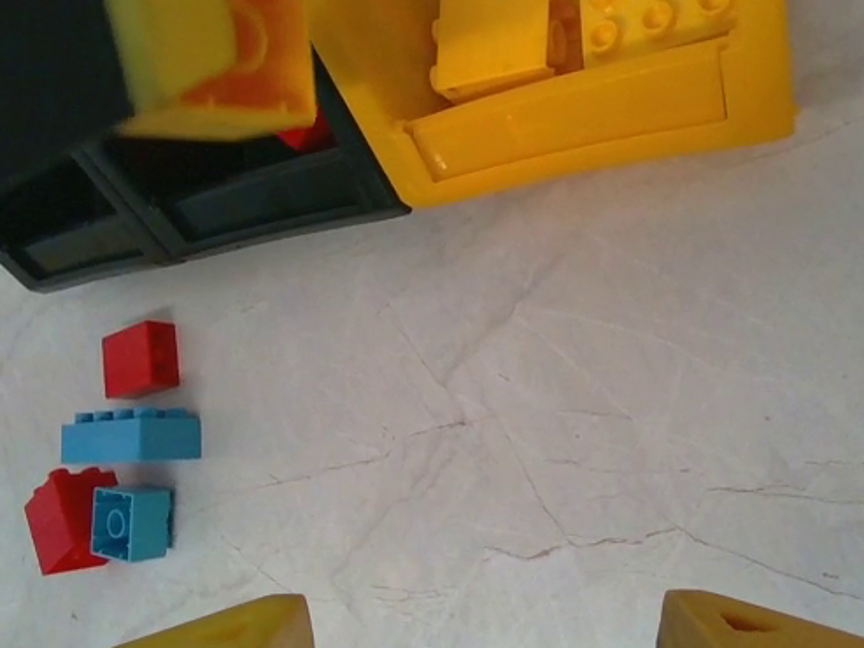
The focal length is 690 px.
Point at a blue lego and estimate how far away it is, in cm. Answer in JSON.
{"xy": [148, 435], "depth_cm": 30.2}
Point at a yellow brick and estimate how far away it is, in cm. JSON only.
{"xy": [505, 32], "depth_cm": 20.9}
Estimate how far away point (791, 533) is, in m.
0.192
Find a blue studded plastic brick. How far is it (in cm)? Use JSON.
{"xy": [132, 528], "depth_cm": 31.2}
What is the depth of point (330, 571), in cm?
27.9
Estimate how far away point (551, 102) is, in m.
0.192
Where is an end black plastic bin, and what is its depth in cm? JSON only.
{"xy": [127, 204], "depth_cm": 27.4}
